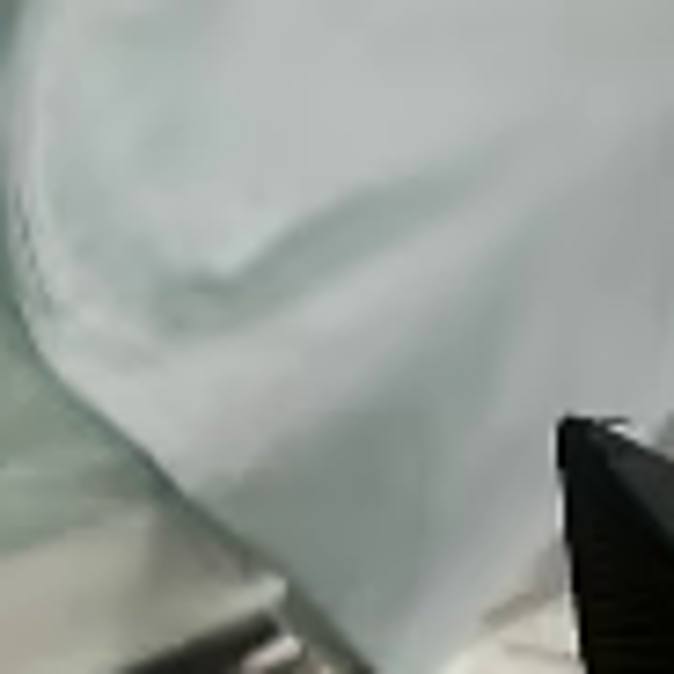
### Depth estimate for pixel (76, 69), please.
Around 22.2 centimetres

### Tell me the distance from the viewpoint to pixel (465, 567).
Around 33.3 centimetres

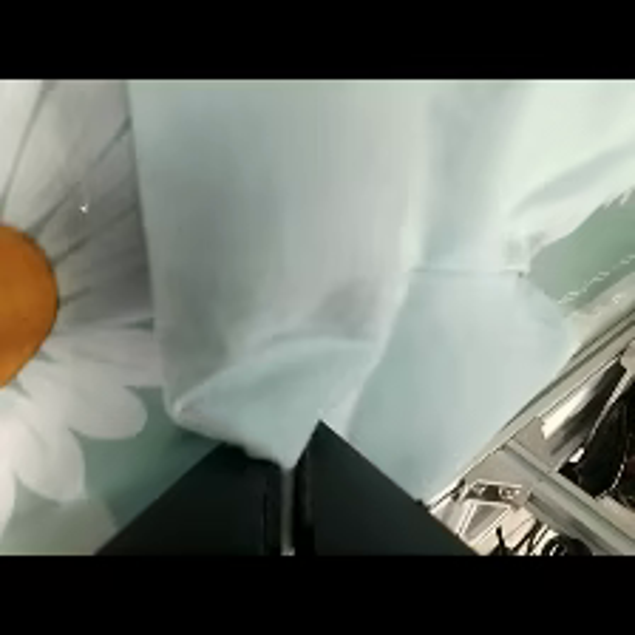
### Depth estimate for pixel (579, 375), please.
Around 41.6 centimetres

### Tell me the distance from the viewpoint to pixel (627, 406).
Around 55.5 centimetres

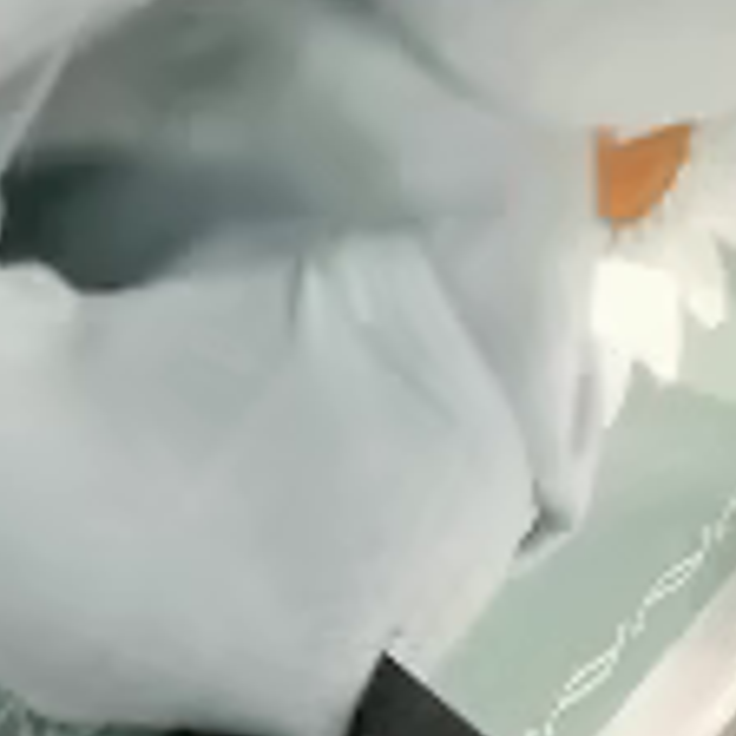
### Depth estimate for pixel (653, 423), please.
Around 33.3 centimetres

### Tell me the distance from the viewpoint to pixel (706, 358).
Around 34.0 centimetres

